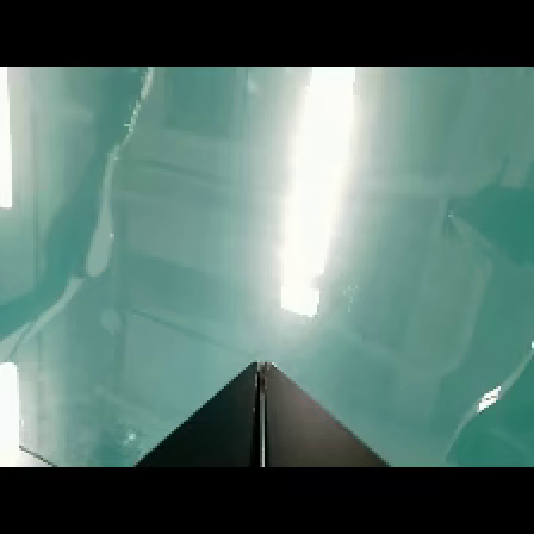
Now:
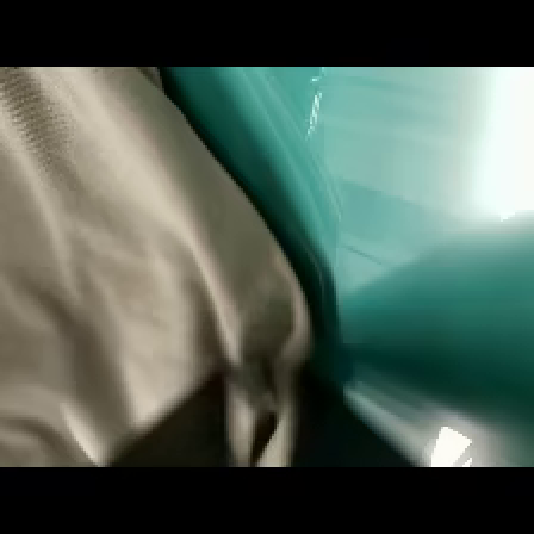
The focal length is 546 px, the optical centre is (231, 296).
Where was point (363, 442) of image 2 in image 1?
on the gripper
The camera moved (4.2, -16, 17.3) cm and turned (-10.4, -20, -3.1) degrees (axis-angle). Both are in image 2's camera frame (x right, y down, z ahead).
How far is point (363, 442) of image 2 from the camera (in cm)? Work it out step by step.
Match in image 1: it moves with the camera, so can't triangulate
Estimated depth ≈ 11.3 cm
